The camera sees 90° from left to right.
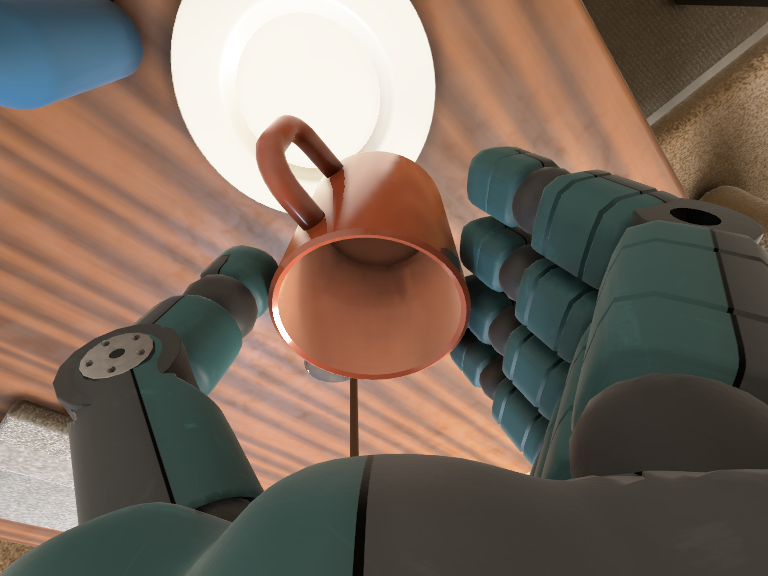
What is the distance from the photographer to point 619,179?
0.107 meters

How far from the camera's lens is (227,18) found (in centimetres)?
34.6

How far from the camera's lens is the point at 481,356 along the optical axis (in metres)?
0.174

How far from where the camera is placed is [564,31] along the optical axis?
1.258 ft

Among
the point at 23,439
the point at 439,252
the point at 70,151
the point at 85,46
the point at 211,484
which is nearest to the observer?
the point at 211,484

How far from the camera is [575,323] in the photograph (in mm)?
112

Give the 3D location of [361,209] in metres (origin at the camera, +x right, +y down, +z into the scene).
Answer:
(-0.009, -0.031, 0.150)

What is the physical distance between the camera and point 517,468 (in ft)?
3.036

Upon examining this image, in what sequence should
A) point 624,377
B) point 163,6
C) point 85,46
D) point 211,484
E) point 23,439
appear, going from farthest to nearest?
point 23,439
point 163,6
point 85,46
point 211,484
point 624,377

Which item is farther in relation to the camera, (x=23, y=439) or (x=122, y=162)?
(x=23, y=439)

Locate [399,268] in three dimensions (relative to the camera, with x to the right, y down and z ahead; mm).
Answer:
(10, -13, 249)

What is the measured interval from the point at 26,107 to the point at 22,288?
0.378 meters

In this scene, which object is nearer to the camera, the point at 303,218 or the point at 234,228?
the point at 303,218

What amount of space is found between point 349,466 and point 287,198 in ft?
0.395

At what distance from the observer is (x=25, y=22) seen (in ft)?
0.788

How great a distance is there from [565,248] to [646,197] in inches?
0.88

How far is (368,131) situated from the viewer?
423 millimetres

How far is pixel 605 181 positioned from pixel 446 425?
759 millimetres

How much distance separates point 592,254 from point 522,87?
1.266 feet

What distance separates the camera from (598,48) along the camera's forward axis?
39.5 centimetres

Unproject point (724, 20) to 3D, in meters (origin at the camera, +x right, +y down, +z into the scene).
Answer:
(0.925, -0.727, 1.039)

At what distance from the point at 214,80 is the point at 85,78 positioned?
11.2cm
